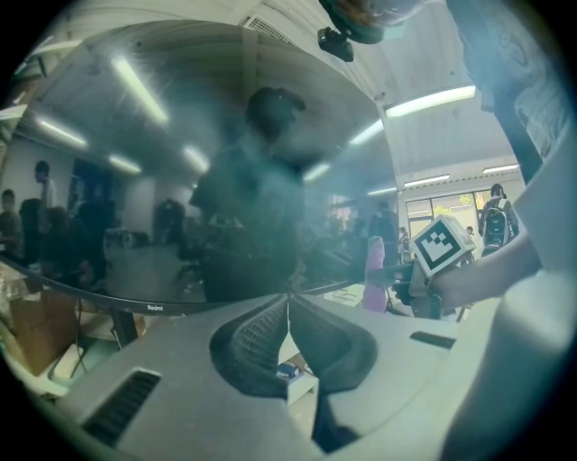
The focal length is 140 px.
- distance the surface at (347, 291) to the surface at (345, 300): 231 mm
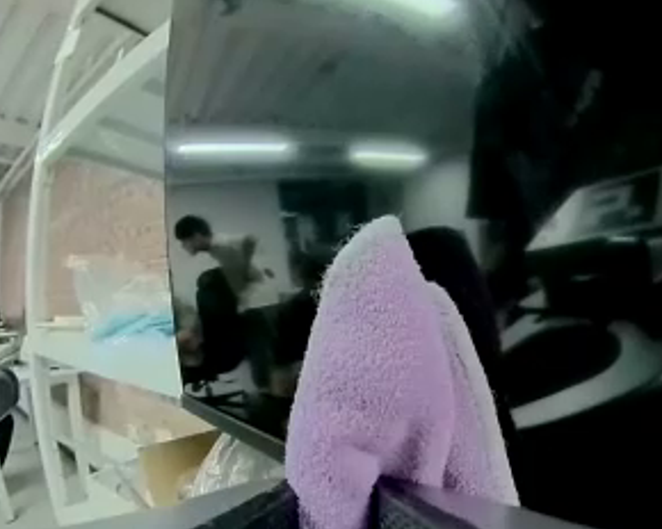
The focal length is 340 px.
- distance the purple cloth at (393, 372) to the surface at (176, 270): 215 mm
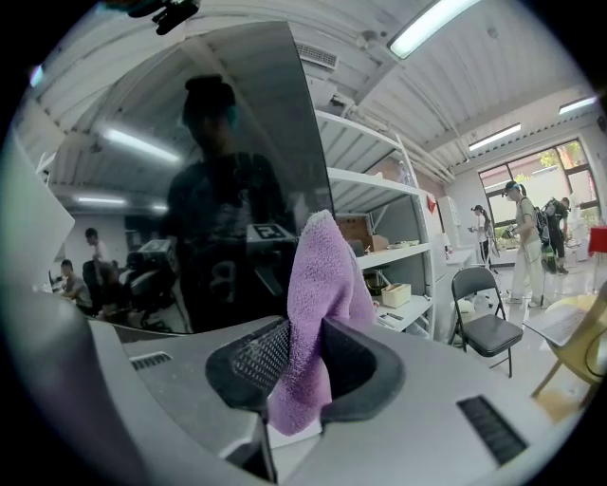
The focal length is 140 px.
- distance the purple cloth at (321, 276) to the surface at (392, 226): 1426 mm
